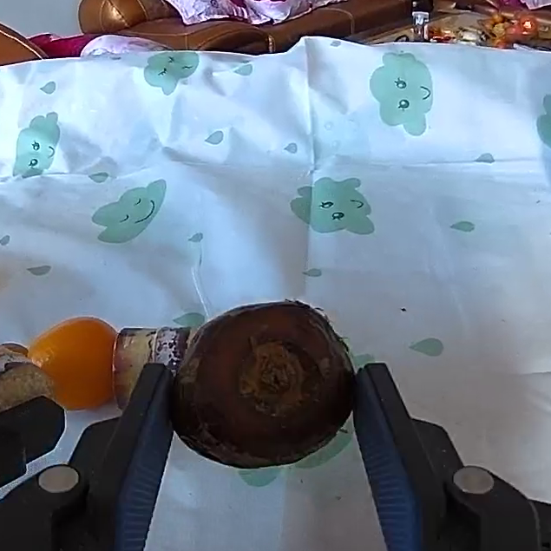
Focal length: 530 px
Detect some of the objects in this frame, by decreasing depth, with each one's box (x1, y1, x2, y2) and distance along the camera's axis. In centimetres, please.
- orange fruit: [27, 317, 117, 410], 18.3 cm
- brown cylindrical object: [112, 326, 192, 410], 18.0 cm

